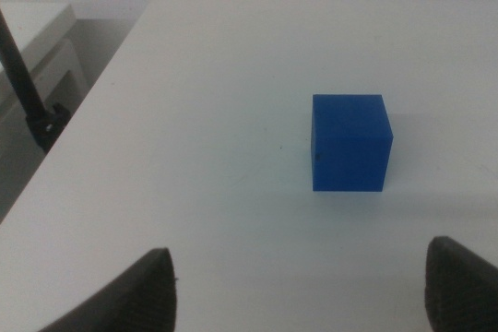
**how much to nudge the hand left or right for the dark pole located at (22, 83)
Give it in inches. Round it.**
That's 11 inches left.

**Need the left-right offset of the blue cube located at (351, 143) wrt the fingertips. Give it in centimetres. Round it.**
3 centimetres right, approximately.

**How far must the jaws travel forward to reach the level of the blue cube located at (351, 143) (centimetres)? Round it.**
Approx. 14 centimetres.

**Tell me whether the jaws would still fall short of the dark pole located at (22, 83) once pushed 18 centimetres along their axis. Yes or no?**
Yes.

